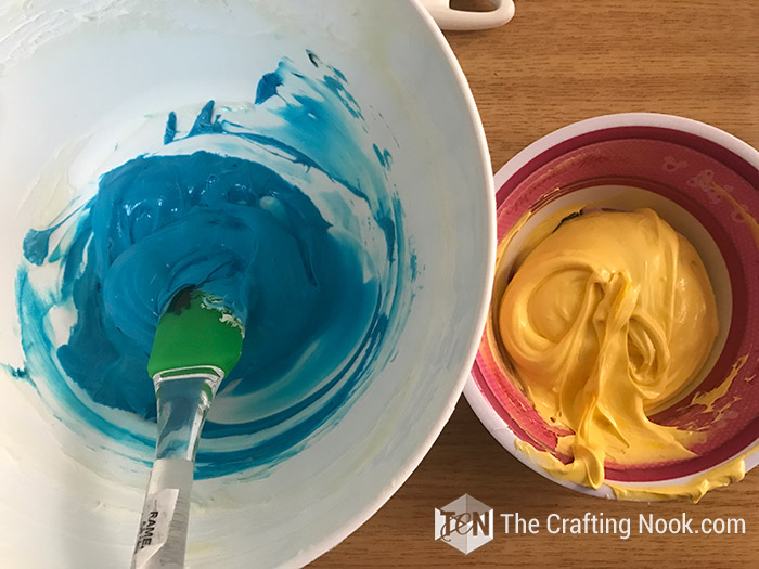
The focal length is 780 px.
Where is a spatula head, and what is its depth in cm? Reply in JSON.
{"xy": [196, 335], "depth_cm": 37.0}
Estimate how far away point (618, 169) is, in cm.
45.2
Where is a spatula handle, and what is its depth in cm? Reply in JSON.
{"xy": [165, 516], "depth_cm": 30.5}
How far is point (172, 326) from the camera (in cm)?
37.8
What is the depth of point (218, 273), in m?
0.41
